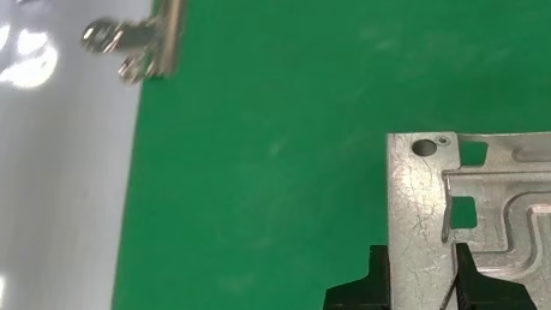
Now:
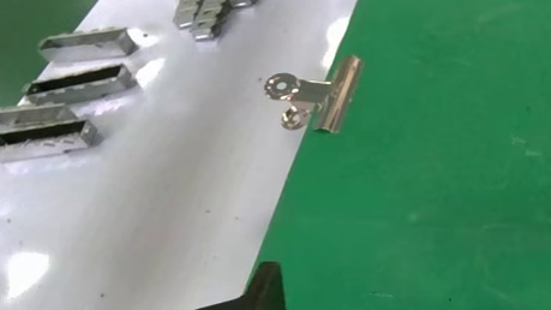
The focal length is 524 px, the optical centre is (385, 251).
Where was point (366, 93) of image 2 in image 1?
[197, 20]
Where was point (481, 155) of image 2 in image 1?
[334, 60]
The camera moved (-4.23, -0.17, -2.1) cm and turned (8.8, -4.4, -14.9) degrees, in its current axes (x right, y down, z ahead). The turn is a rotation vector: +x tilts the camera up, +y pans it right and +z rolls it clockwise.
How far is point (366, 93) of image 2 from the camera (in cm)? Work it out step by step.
In image 1: (197, 20)
Lens distortion: small
With the camera's turn undone = (197, 20) rotated by (-8.8, 4.4, 14.9) degrees = (300, 82)
Disparity in x = 300 - 366 = -66 px
Pixels from centre = 300 - 385 = -85 px
Depth = (focal length · move right - pixels from centre · move ahead) / disparity = (524 · (-4.23) - (-85) · (-2.1)) / (-66) = (-2216.52 - 178.5) / (-66) = -2395.02 / (-66) = 36.3 cm
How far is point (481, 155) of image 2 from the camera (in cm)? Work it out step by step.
In image 1: (334, 60)
Lens distortion: small
With the camera's turn undone = (334, 60) rotated by (-8.8, 4.4, 14.9) degrees = (414, 145)
Disparity in x = 414 - 481 = -67 px
Pixels from centre = 414 - 385 = 29 px
Depth = (focal length · move right - pixels from centre · move ahead) / disparity = (524 · (-4.23) - 29 · (-2.1)) / (-67) = (-2216.52 - (-60.9)) / (-67) = -2155.62 / (-67) = 32.2 cm
